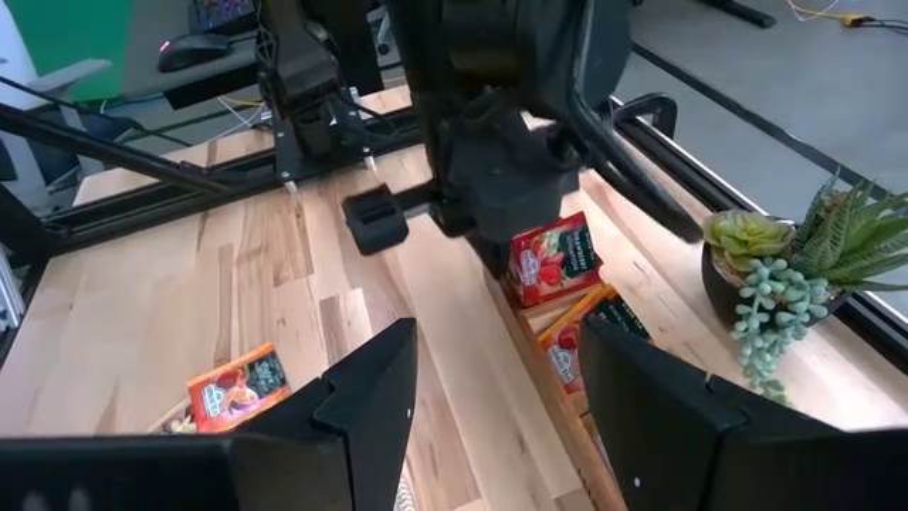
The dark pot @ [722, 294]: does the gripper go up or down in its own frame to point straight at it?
Down
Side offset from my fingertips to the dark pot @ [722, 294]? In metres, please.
0.189m right
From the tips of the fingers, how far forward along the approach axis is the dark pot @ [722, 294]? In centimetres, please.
About 22.3cm
